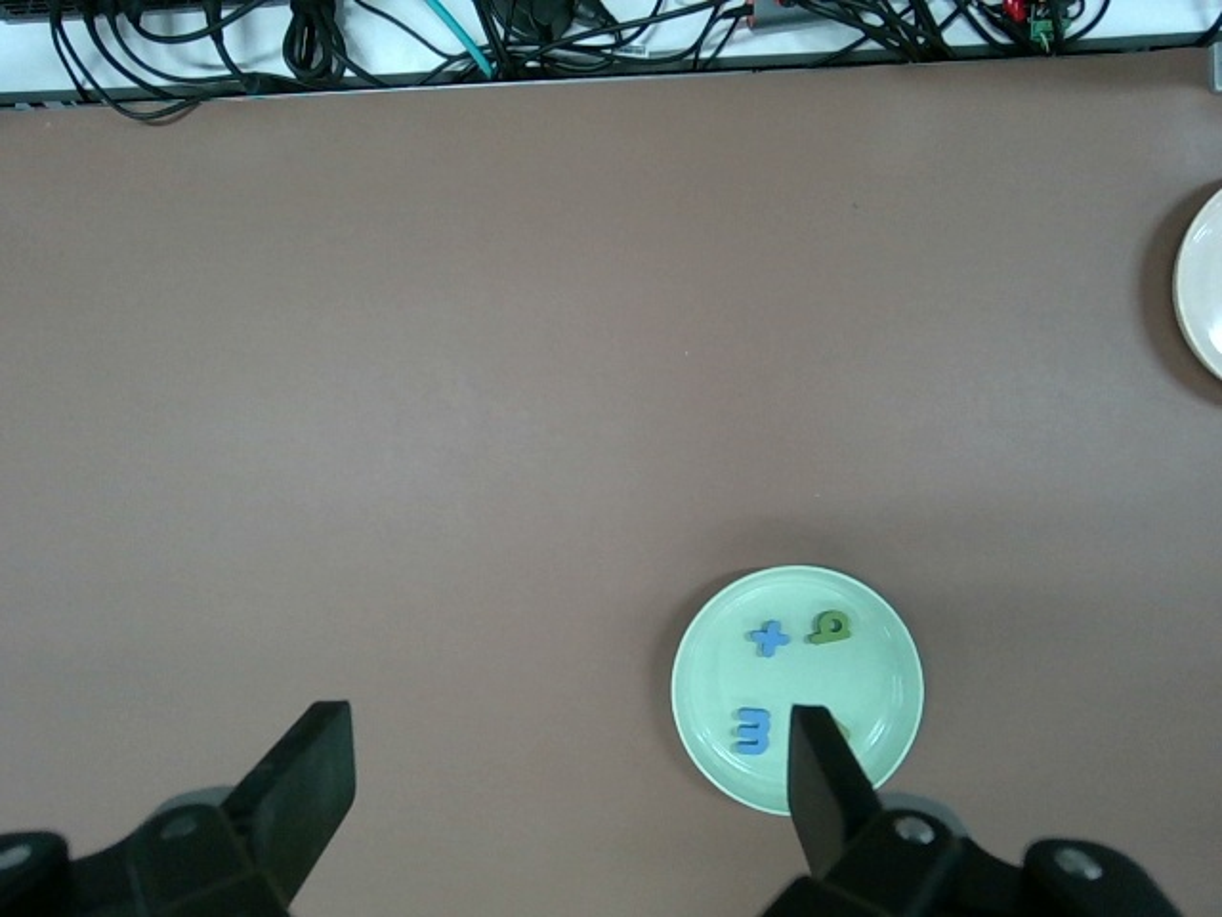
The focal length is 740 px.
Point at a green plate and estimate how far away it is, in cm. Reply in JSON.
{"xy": [791, 635], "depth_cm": 61.2}
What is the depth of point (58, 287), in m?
0.638
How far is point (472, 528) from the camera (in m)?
0.626
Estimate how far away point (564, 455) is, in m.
0.626
